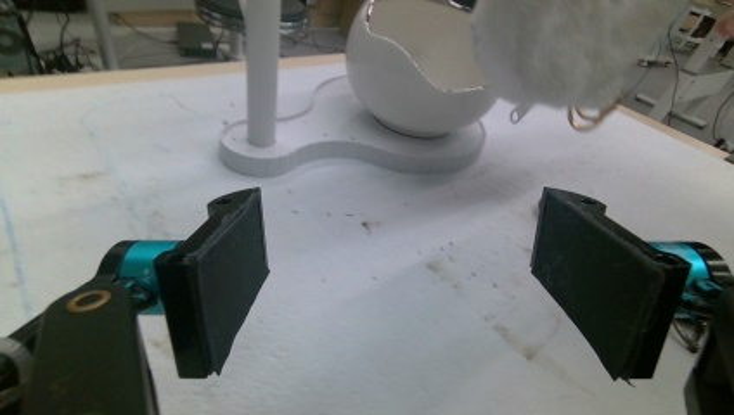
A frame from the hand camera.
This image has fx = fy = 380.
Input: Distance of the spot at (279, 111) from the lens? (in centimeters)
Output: I'd say 32.2 cm.
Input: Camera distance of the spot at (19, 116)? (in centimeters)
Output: It's about 26.7 cm away.
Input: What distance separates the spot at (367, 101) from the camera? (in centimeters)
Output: 30.5 cm or so.
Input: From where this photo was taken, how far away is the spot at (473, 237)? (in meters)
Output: Roughly 0.261 m.
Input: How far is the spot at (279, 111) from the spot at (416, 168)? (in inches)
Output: That's roughly 5.0 in.
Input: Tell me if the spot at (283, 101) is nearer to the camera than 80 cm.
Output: yep
